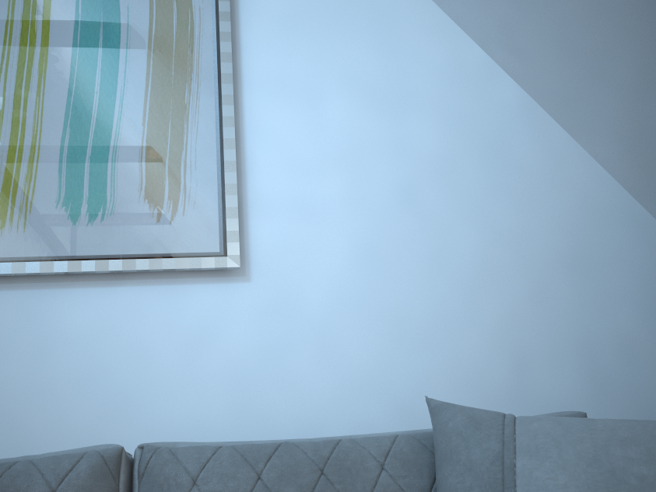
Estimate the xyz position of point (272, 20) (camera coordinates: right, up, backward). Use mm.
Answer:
(-180, 734, -2243)

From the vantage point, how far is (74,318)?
6.21 ft

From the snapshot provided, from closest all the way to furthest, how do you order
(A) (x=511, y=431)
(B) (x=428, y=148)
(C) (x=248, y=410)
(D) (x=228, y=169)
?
(A) (x=511, y=431) → (C) (x=248, y=410) → (D) (x=228, y=169) → (B) (x=428, y=148)

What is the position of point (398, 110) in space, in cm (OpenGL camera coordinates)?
(23, 44, -224)

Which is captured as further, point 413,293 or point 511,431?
point 413,293

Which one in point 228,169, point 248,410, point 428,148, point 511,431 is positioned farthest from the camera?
point 428,148

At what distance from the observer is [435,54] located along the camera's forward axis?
2317 mm

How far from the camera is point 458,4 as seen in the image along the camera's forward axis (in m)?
2.29

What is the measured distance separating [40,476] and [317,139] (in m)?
1.29

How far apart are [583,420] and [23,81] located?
1.74 metres

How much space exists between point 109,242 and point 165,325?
279mm

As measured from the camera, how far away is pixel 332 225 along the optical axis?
210 cm

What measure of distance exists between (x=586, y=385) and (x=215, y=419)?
1114 mm

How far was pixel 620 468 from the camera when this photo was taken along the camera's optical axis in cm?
109

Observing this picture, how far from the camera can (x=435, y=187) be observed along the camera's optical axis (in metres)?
2.19

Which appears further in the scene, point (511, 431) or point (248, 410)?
point (248, 410)

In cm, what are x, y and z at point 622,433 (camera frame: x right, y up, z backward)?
(49, -31, -115)

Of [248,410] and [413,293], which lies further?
[413,293]

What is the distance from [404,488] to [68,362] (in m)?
1.03

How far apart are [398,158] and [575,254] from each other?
647 mm

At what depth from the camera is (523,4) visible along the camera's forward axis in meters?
2.08

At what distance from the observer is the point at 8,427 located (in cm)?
179

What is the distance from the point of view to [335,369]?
6.50ft
